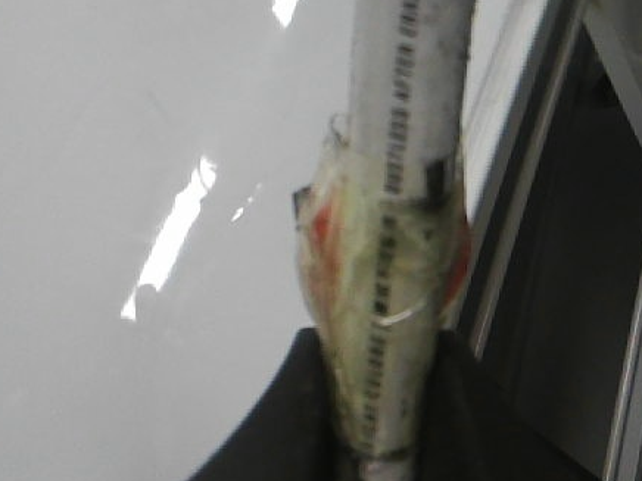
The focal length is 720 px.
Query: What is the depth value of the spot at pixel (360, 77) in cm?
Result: 8.9 cm
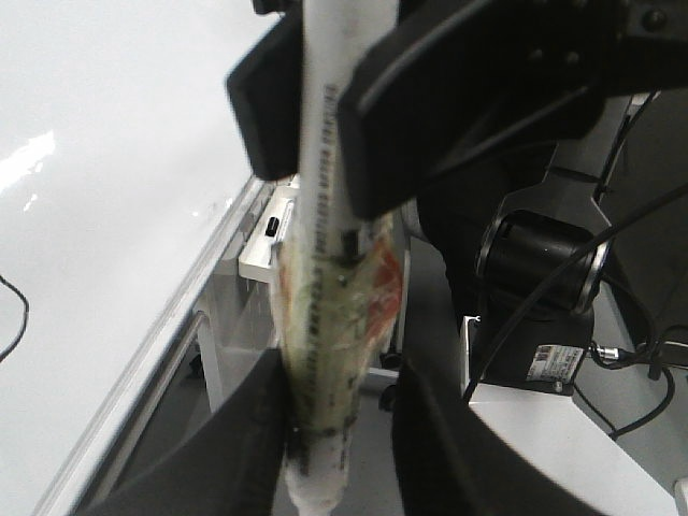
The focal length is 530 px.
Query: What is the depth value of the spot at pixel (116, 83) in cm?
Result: 46.8 cm
